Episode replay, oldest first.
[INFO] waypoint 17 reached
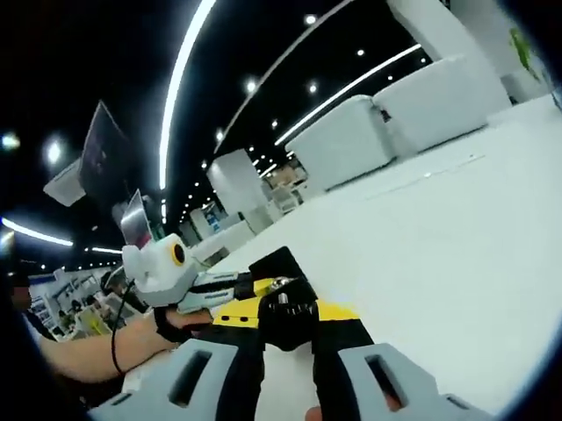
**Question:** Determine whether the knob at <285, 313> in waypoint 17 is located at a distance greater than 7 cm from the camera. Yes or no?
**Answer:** yes

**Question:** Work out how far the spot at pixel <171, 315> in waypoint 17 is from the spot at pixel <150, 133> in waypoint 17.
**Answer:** Just about 326.4 cm.

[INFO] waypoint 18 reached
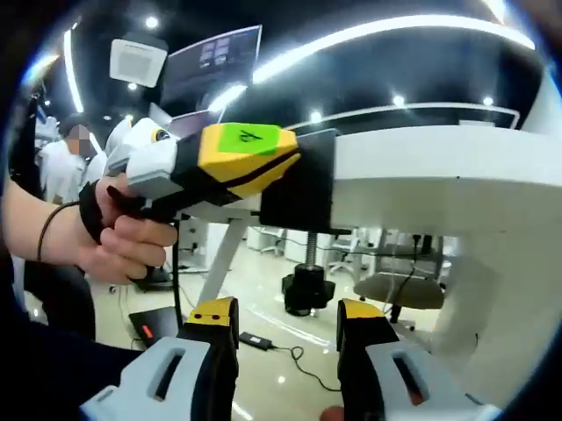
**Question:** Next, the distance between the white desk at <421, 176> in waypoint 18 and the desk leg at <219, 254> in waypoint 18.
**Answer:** Best guess: 58.8 cm.

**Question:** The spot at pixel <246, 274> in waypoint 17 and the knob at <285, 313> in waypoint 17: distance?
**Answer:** The distance is about 13.1 cm.

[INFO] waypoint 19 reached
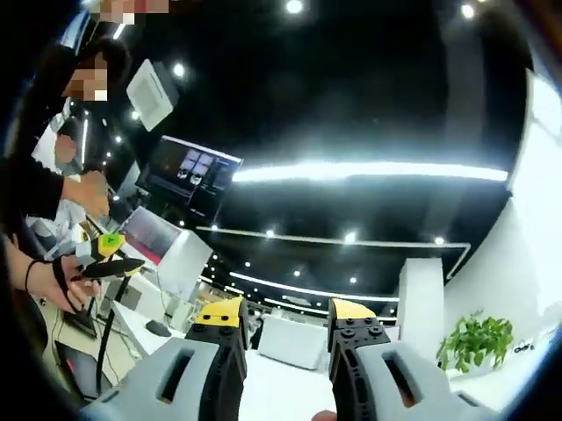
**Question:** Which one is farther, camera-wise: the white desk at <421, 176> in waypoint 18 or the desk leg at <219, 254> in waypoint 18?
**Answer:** That's the desk leg.

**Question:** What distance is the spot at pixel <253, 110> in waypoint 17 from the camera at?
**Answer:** The spot at pixel <253, 110> in waypoint 17 sits about 362.7 cm away.

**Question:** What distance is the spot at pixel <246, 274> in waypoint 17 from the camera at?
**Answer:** About 21.4 cm from the camera.

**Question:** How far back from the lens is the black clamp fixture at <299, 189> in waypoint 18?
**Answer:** The depth is 9.7 cm.

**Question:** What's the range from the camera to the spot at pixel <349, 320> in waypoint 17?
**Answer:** That's 7.5 cm.

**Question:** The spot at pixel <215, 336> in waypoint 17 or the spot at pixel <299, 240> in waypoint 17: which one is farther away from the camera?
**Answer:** Farther: the spot at pixel <299, 240> in waypoint 17

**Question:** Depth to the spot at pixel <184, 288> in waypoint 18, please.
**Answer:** Somewhere near 137.1 cm.

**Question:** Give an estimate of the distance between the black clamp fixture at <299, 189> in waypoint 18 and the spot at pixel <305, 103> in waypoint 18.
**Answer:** Around 355.6 cm.

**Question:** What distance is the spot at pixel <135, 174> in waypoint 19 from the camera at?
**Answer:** Maybe 120.8 cm.

